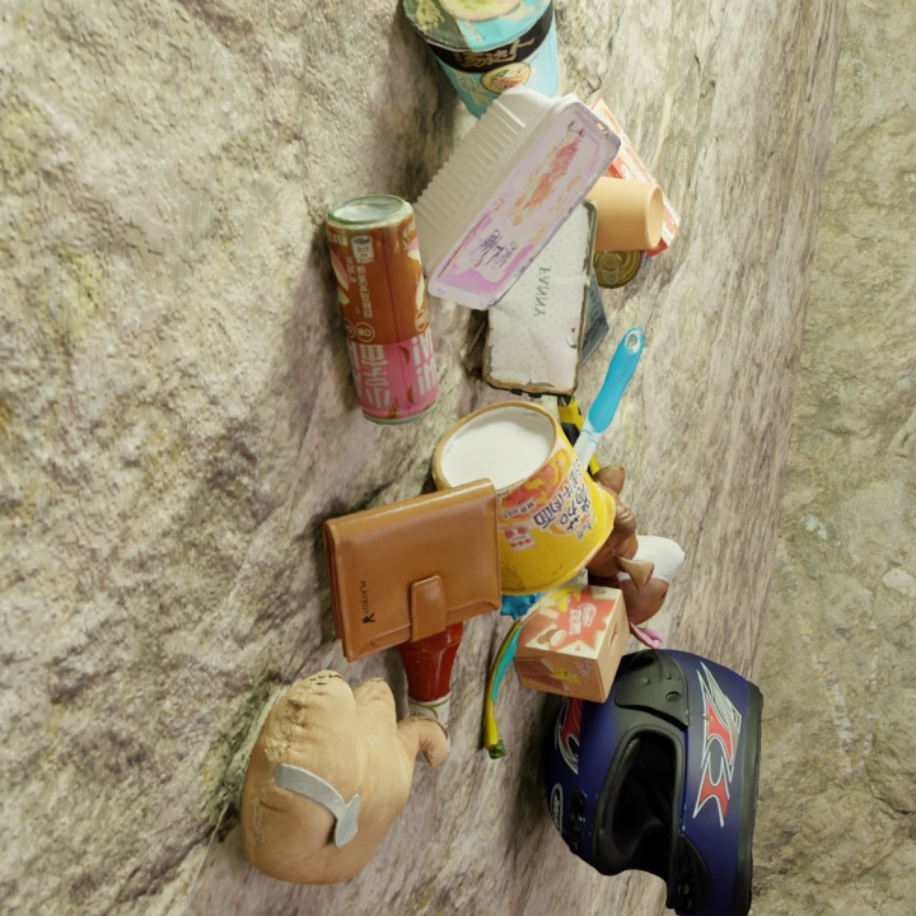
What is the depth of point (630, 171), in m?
1.166
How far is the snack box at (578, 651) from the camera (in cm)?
121.9
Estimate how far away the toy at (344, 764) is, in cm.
80.3
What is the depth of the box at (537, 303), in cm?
100.4
